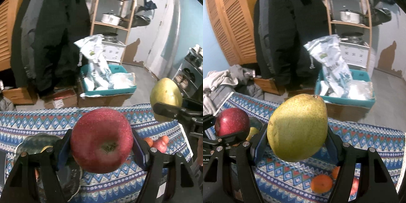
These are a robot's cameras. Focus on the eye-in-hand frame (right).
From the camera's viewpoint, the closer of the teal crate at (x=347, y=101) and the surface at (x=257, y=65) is the teal crate at (x=347, y=101).
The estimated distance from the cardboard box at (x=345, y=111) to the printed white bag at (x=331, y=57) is 325 millimetres.
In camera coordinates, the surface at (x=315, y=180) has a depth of 212 millimetres.
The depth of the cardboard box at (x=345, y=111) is 534 millimetres.
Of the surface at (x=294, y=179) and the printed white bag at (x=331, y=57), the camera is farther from the printed white bag at (x=331, y=57).
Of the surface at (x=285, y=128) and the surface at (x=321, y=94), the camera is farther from the surface at (x=321, y=94).
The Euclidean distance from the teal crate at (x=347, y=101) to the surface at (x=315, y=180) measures 390 millimetres.
